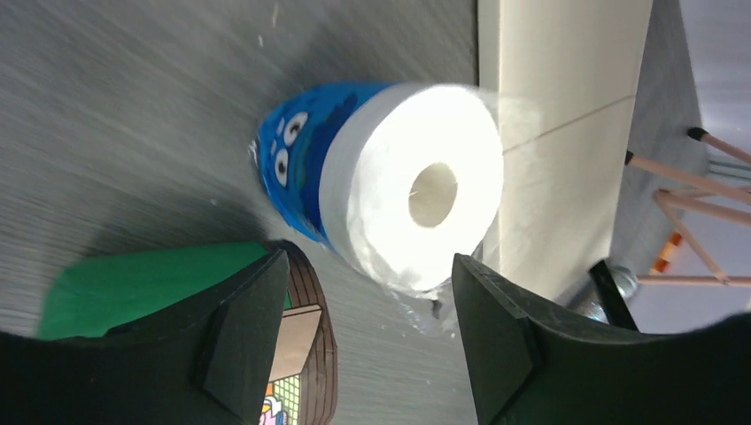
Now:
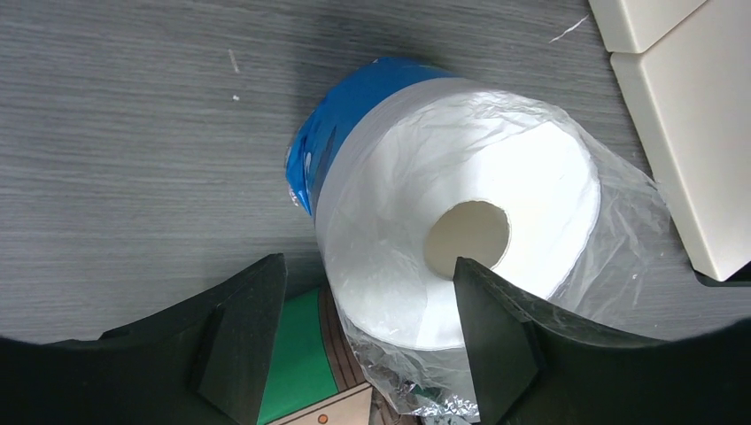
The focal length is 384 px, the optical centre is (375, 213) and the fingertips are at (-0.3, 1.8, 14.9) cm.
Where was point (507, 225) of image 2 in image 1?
[454, 178]
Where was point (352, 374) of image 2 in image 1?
[306, 294]
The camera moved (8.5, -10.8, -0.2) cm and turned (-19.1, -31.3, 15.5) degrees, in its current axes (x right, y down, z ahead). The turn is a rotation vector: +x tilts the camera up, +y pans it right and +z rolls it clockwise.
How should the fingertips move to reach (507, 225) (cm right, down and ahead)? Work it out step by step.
Match in image 1: (454, 178)
Lens distortion: small
Without the rotation = (454, 178) rotated by (19.1, 31.3, -15.5) degrees = (718, -71)
Shift in y = -71 − 225 = -296 px
Pixels from centre = -71 − 213 = -284 px
Depth = (focal length × move down − pixels from centre × move ahead) / shift = (384 × (-10.8) − (-284) × (-0.2)) / (-296) = (-4147.2 − 56.8) / (-296) = -4204 / (-296) = 14.2 cm
Right of the camera = (x − centre x) × depth / focal length = (507 − 375) × 14.2 / 384 = 4.9 cm
Down from the camera = (y − centre y) × depth / focal length = (225 − 213) × 14.2 / 384 = 0.4 cm
Offset = (right, down, depth) − fingertips = (4.9, 0.4, 14.2) − (-0.3, 1.8, 14.9) = (5.2, -1.4, -0.7) cm
Is that point where the fingertips would close? no
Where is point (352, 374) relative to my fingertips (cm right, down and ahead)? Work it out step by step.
Match in image 1: (306, 294)
Lens distortion: small
Without the rotation = (306, 294) rotated by (19.1, 31.3, -15.5) degrees = (530, 150)
Shift in y = 150 − 374 = -224 px
Pixels from centre = 150 − 213 = -63 px
Depth = (focal length × move down − pixels from centre × move ahead) / shift = (384 × (-10.8) − (-63) × (-0.2)) / (-224) = (-4147.2 − 12.6) / (-224) = -4159.8 / (-224) = 18.6 cm
Right of the camera = (x − centre x) × depth / focal length = (352 − 375) × 18.6 / 384 = -1.1 cm
Down from the camera = (y − centre y) × depth / focal length = (374 − 213) × 18.6 / 384 = 7.8 cm
Offset = (right, down, depth) − fingertips = (-1.1, 7.8, 18.6) − (-0.3, 1.8, 14.9) = (-0.8, 6.0, 3.7) cm
Is that point where the fingertips would close? no
